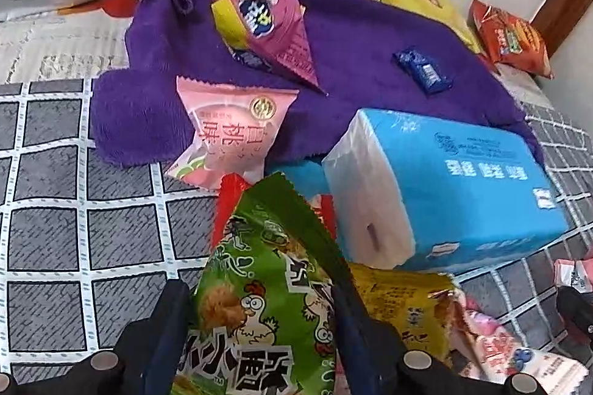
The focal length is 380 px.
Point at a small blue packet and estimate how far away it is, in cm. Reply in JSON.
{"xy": [409, 60], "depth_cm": 32.9}
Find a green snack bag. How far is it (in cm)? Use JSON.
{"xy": [253, 382], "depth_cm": 9.2}
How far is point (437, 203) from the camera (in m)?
0.166
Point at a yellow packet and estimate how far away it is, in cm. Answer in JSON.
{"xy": [412, 302], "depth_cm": 14.0}
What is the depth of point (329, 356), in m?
0.094
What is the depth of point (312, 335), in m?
0.095
